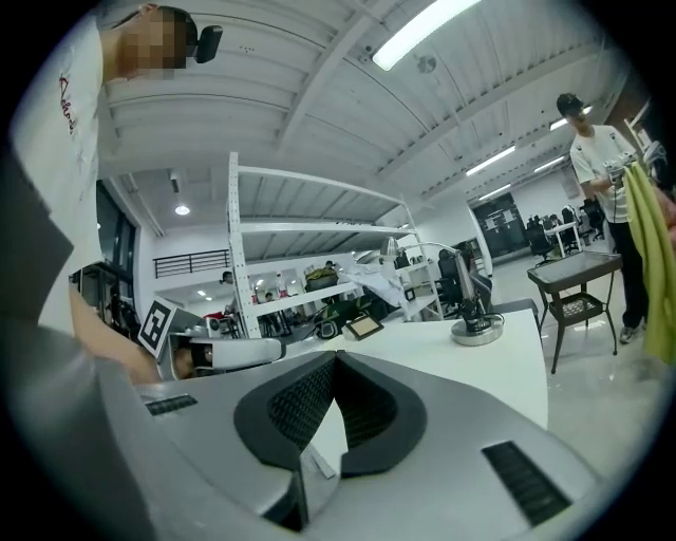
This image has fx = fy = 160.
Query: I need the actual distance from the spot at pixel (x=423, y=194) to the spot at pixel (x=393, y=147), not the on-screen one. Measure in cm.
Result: Close to 242.4 centimeters.
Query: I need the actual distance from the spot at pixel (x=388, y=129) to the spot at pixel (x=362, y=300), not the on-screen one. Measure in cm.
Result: Close to 238.2 centimeters.
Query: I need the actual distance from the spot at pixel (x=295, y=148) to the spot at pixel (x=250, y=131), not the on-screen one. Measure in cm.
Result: Close to 62.4 centimeters.
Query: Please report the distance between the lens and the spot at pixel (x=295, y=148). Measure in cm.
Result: It's roughly 181.8 centimeters from the lens.
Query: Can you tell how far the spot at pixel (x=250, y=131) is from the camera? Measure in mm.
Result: It's roughly 1373 millimeters from the lens.
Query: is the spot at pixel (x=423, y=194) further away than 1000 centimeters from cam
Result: No.
